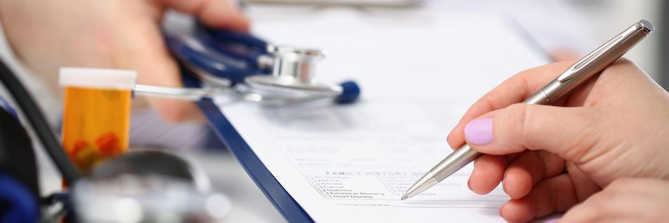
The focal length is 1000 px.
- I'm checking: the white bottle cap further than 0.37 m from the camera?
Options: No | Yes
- Yes
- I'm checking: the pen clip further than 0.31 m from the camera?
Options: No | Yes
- Yes
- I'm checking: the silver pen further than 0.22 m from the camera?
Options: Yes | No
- Yes
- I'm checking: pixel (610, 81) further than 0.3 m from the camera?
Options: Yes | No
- Yes
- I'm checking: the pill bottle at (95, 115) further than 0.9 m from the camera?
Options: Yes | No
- No
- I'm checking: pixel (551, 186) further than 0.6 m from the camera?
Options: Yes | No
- No
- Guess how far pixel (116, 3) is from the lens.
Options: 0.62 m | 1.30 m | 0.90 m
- 0.62 m
